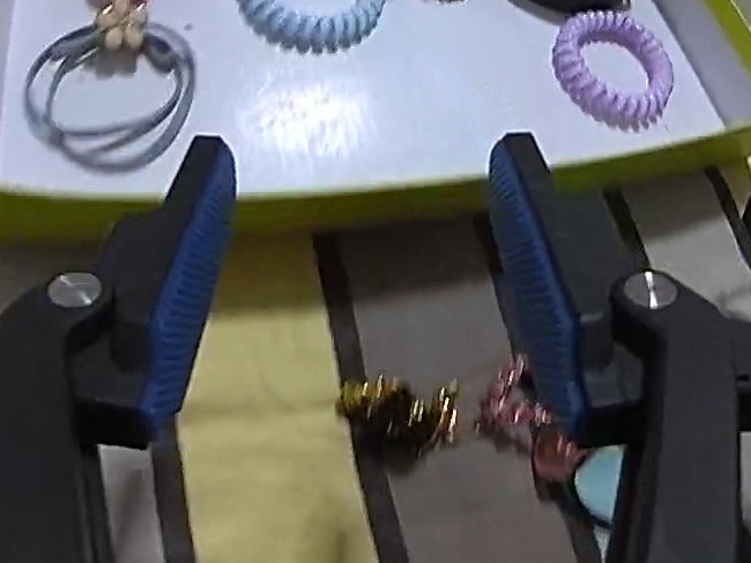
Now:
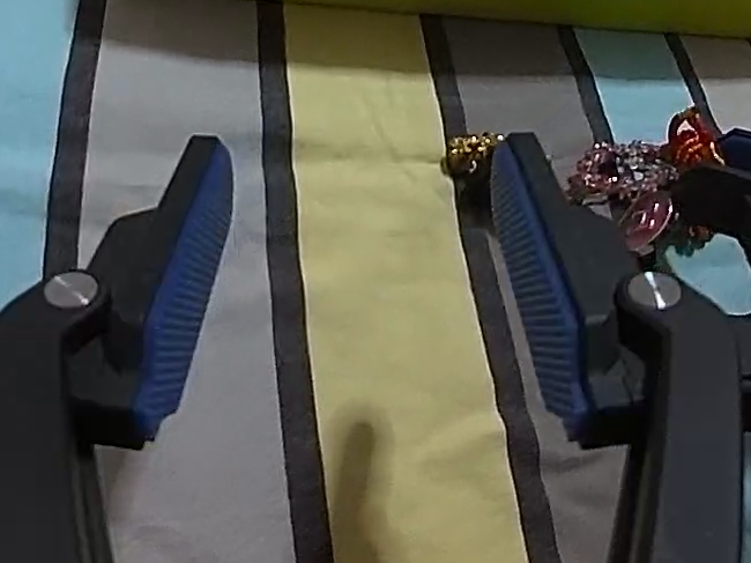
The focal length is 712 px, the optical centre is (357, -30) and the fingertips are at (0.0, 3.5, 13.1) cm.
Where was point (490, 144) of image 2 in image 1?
[386, 386]
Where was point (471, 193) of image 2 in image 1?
[369, 438]
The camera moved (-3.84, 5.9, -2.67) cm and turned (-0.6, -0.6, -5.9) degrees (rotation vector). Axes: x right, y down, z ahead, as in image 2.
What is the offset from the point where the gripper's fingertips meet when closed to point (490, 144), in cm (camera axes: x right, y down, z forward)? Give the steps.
In image 1: (386, 386)
Lens distortion: too large to triangulate
Depth ≈ 18.9 cm
Right of the camera ≈ 3.7 cm
Down from the camera ≈ 4.8 cm
Offset = (right, down, depth) − fingertips = (3.7, 4.8, 18.9) − (0.0, 3.5, 13.1) = (3.7, 1.3, 5.8) cm
If I closed now, would that point be between the fingertips? no
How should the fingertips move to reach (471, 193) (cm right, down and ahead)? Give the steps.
In image 1: (369, 438)
Lens distortion: too large to triangulate
Depth ≈ 18.4 cm
Right of the camera ≈ 3.1 cm
Down from the camera ≈ 6.0 cm
Offset = (right, down, depth) − fingertips = (3.1, 6.0, 18.4) − (0.0, 3.5, 13.1) = (3.1, 2.5, 5.3) cm
If I closed now, would that point be between the fingertips? no
